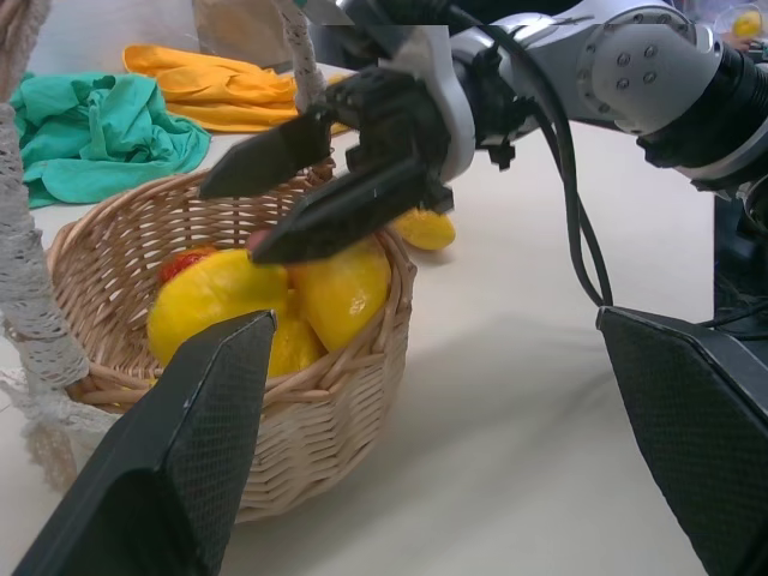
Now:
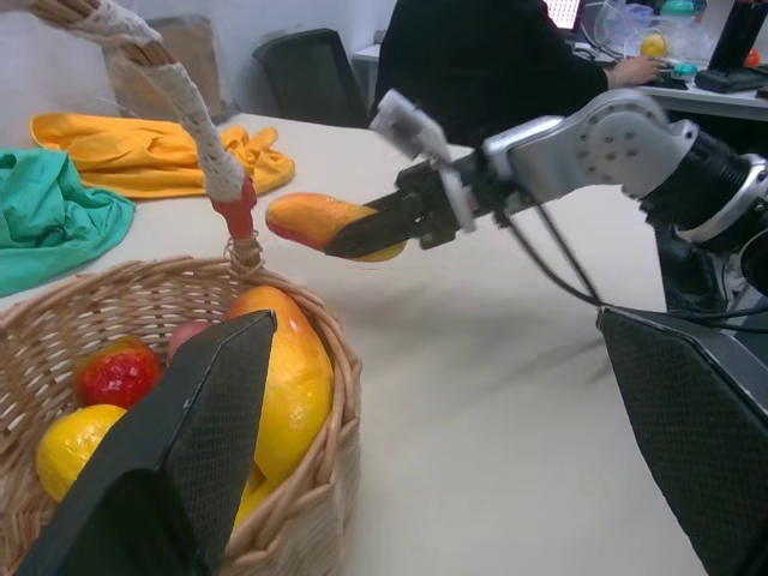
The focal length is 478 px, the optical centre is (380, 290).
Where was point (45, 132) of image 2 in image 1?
[134, 62]
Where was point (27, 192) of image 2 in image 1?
[122, 111]
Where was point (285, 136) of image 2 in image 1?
hidden
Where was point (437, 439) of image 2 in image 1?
[473, 361]
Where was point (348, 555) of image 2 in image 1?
[384, 439]
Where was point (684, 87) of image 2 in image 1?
out of view
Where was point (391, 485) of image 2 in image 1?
[427, 392]
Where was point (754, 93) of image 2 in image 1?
out of view
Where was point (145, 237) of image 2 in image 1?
hidden
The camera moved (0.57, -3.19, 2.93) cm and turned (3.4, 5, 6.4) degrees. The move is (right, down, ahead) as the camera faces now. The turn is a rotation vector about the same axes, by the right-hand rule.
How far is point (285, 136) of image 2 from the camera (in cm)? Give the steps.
Match in image 1: hidden, so can't triangulate
Estimated depth ≈ 80.6 cm
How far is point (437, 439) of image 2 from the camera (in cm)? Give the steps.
Match in image 1: (473, 361)
Lens distortion: small
With the camera's turn undone = (473, 361) rotated by (-3.4, -5, -6.4) degrees = (440, 381)
Parallax in y = 381 − 439 = -58 px
Pixels from centre = 381 − 290 = 91 px
Depth = (focal length × move down − pixels from centre × move ahead) / parallax = (478 × (-3.19) − 91 × 2.93) / (-58) = (-1524.82 − 266.63) / (-58) = -1791.45 / (-58) = 30.9 cm
